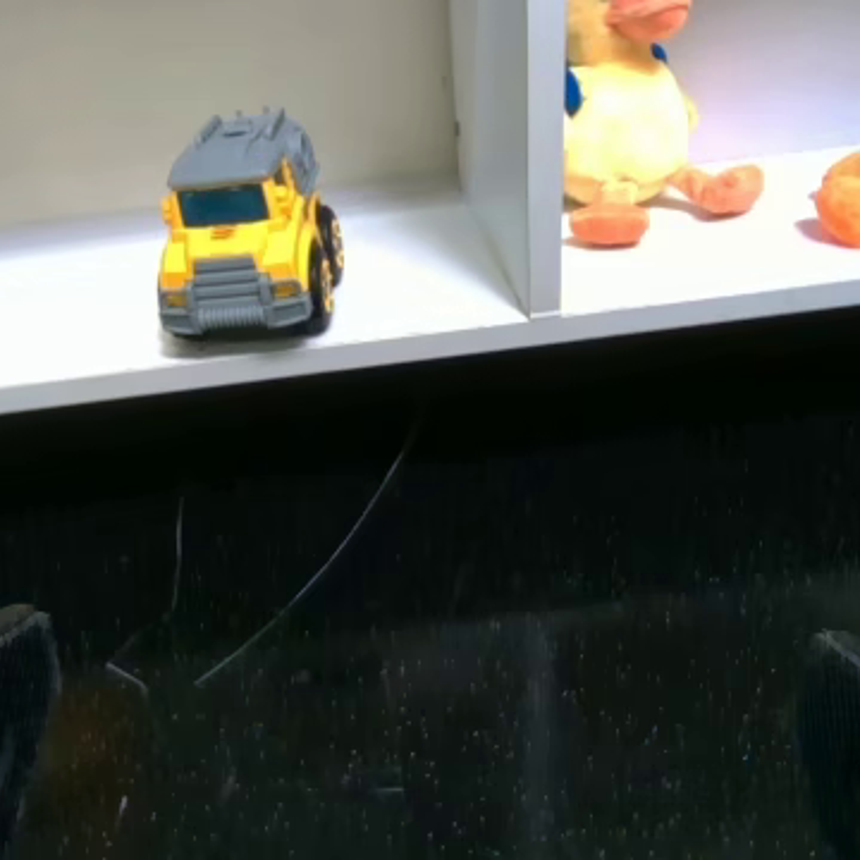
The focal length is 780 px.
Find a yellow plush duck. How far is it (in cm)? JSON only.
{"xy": [631, 118], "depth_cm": 34.0}
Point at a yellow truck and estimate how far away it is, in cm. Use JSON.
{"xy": [249, 273], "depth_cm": 27.7}
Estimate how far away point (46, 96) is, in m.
0.41
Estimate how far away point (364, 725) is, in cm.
26.0
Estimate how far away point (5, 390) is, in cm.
29.3
